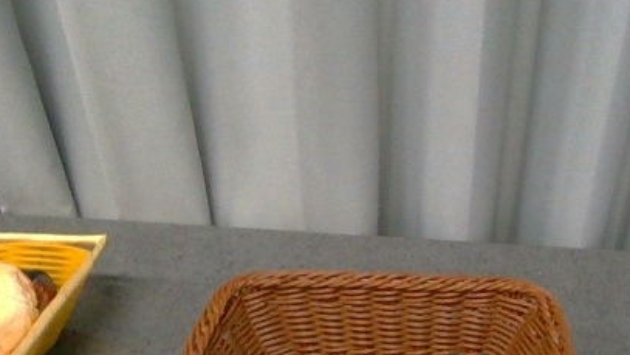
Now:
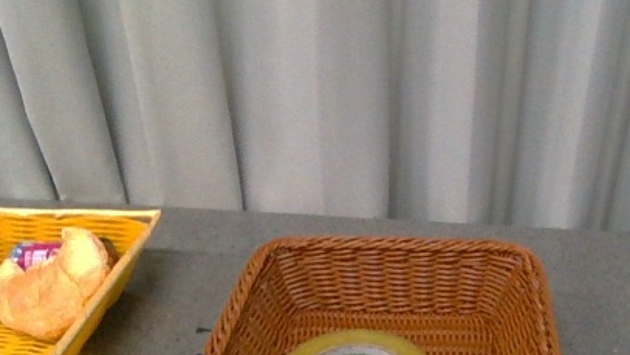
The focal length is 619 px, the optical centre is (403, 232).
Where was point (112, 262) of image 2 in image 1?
[42, 304]
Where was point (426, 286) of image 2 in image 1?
[422, 331]
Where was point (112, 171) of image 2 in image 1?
[58, 179]
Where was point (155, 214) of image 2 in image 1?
[100, 239]
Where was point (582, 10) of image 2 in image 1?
out of view
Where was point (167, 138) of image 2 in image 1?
[119, 145]
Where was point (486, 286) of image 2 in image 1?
[494, 331]
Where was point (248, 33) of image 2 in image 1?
[210, 21]
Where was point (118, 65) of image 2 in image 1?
[58, 59]
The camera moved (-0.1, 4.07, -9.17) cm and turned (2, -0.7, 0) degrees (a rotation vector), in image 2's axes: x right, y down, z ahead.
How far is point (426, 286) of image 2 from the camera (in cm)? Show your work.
In image 1: (422, 331)
Lens distortion: small
Corrected for the turn = (422, 331) rotated by (-2, 0.7, 0) degrees = (430, 353)
Disparity in y = 353 - 286 = 67 px
Pixels from centre = 353 - 232 = 121 px
Depth = (focal length * move down - pixels from centre * move ahead) / disparity = (619 * 4.07 - 121 * (-9.17)) / 67 = (2519.33 - (-1109.57)) / 67 = 3628.9 / 67 = 54.2 cm
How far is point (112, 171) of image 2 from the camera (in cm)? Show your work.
In image 1: (58, 179)
Lens distortion: small
Corrected for the turn = (58, 179) rotated by (-2, 0.7, 0) degrees = (69, 201)
Disparity in x = 69 - 112 = -43 px
Pixels from centre = 69 - 403 = -334 px
Depth = (focal length * move right - pixels from centre * move ahead) / disparity = (619 * (-0.1) - (-334) * (-9.17)) / (-43) = (-61.9 - 3062.78) / (-43) = -3124.68 / (-43) = 72.7 cm
